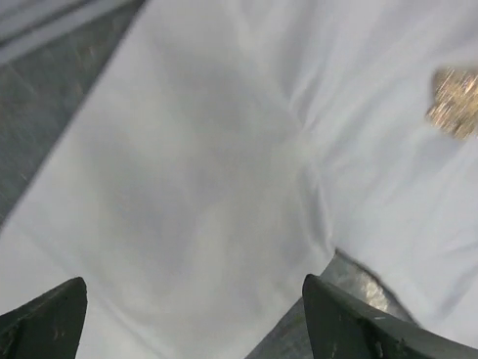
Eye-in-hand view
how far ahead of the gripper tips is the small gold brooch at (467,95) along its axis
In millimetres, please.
132 mm
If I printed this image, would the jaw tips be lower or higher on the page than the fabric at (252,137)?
lower
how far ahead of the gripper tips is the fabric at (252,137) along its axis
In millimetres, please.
117 mm
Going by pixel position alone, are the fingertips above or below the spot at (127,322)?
above
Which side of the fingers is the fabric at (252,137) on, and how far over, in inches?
right: 1.4 in
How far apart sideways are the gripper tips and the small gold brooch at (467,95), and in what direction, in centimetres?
right: 16.7 cm
